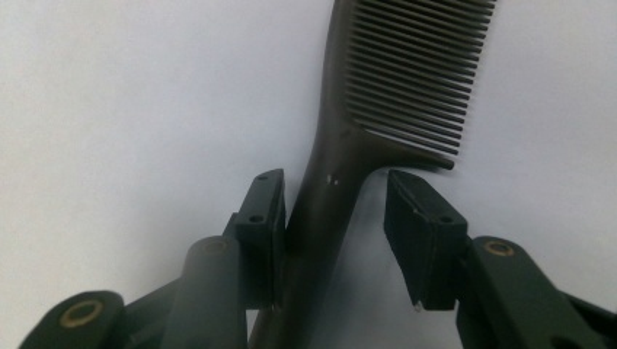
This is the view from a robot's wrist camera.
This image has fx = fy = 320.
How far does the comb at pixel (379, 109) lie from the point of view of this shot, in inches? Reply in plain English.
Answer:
In camera coordinates, the comb at pixel (379, 109) has a depth of 4.1 inches.
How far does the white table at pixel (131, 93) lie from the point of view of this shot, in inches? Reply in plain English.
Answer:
In camera coordinates, the white table at pixel (131, 93) has a depth of 4.9 inches.
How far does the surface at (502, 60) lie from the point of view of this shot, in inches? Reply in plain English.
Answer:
In camera coordinates, the surface at (502, 60) has a depth of 4.2 inches.
